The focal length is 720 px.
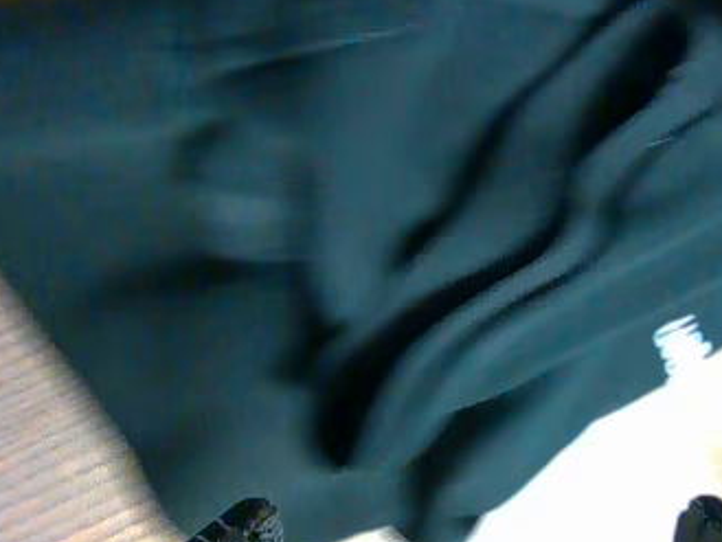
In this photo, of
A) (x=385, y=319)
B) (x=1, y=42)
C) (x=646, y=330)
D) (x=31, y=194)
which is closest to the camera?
(x=1, y=42)

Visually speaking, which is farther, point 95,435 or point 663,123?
point 95,435

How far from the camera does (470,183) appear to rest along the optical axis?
0.655 feet

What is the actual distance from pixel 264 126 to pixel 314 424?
0.096 metres

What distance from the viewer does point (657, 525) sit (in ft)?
1.094

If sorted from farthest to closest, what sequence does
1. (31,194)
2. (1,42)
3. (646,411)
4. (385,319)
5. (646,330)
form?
1. (646,411)
2. (646,330)
3. (385,319)
4. (31,194)
5. (1,42)

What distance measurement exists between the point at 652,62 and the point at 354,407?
0.135 metres

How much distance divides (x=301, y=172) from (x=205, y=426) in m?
0.084

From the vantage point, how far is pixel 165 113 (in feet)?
0.568

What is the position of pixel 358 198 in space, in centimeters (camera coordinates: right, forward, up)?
(0.0, 19.3, 1.9)

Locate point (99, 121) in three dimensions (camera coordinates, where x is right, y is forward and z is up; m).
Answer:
(-0.057, 0.172, 0.033)

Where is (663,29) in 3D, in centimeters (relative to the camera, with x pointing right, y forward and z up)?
(8.5, 19.0, 6.8)

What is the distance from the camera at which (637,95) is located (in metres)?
0.195

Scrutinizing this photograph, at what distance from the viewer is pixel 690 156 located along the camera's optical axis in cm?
20.2

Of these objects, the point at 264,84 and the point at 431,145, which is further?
the point at 431,145

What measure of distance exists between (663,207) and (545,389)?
74mm

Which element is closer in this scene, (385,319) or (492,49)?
(492,49)

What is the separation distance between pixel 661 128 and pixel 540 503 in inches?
7.00

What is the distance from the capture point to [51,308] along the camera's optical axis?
0.200m

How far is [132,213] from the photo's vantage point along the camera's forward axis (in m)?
0.191

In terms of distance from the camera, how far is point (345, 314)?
0.211 m

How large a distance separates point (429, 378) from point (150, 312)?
81mm

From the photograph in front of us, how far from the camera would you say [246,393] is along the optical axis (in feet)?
0.714
